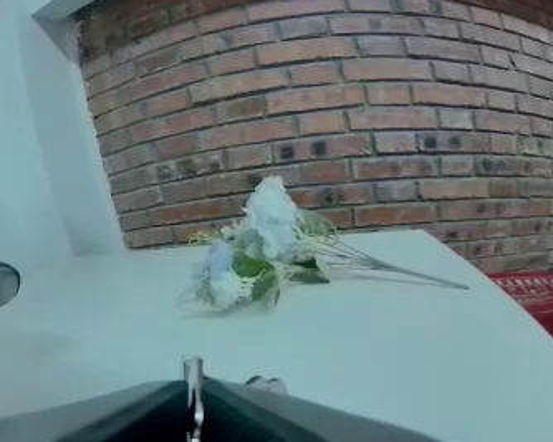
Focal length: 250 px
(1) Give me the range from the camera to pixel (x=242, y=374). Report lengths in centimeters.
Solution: 17.2 centimeters.
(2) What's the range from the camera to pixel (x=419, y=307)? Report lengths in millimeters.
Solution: 251 millimeters.
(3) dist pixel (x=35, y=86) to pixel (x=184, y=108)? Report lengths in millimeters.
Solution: 375 millimeters.
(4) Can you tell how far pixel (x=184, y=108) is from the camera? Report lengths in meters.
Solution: 0.587 meters.
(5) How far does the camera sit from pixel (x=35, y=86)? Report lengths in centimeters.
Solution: 38.3 centimeters.
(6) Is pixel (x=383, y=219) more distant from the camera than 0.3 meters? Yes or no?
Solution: Yes.
